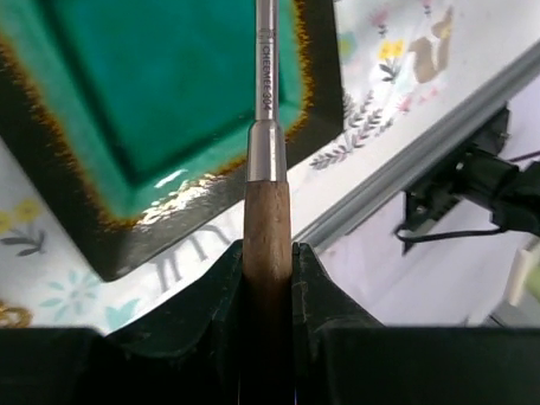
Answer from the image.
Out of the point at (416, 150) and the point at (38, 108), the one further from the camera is the point at (416, 150).
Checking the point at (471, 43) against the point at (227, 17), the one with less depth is the point at (227, 17).
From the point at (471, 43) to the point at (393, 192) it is 173 millimetres.
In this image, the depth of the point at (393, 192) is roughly 496 millimetres.
